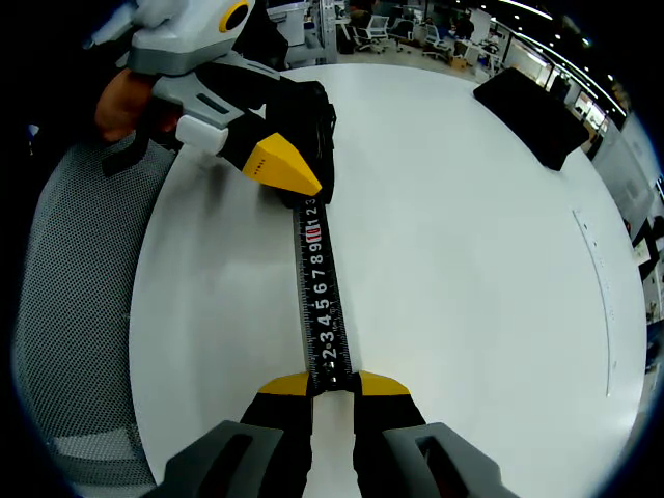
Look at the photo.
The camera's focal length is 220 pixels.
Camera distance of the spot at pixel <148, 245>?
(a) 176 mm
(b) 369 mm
a
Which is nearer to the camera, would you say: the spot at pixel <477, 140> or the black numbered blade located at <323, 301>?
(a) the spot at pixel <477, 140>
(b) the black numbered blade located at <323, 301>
b
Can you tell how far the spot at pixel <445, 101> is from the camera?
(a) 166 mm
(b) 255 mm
b
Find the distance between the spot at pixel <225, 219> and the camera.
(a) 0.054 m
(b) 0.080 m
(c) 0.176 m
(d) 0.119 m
c
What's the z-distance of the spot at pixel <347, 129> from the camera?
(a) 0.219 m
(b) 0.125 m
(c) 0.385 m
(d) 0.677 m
a
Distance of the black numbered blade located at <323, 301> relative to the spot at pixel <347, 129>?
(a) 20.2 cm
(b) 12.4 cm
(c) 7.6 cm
a
